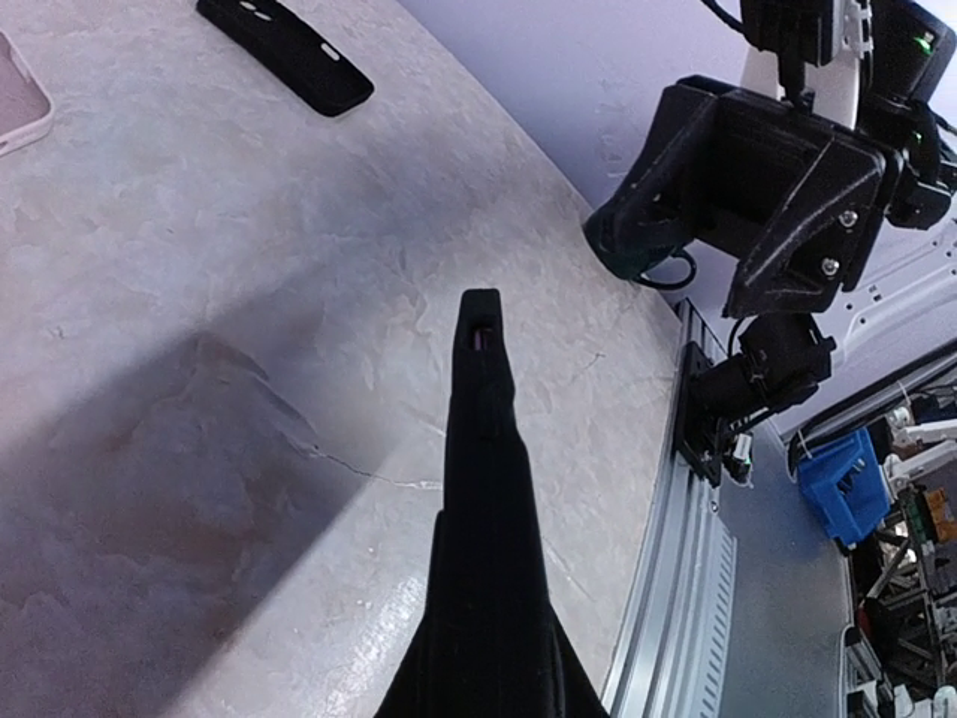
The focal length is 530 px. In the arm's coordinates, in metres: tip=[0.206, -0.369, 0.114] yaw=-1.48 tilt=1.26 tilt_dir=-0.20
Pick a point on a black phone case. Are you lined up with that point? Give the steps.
Black phone case: pixel (266, 29)
Where the gripper would land if it went straight down: (286, 657)
Offset right in the image ≈ -0.130 m
Offset up in the image ≈ 0.375 m
Image right, in the arm's axes = (cos(yaw), sin(yaw)) = (cos(-1.48), sin(-1.48)) = (0.091, -0.996)
Image up, in the arm's axes = (-sin(yaw), cos(yaw)) = (0.996, 0.091)
Move = offset right × image right + offset up × image up = -0.130 × (0.091, -0.996) + 0.375 × (0.996, 0.091) = (0.362, 0.164) m
New position = tip + move = (0.206, -0.369) + (0.362, 0.164) = (0.568, -0.205) m
Length of the move = √(0.362² + 0.164²) = 0.397 m
Lined up (within 0.02 m)? 0.397 ≥ 0.02, so no
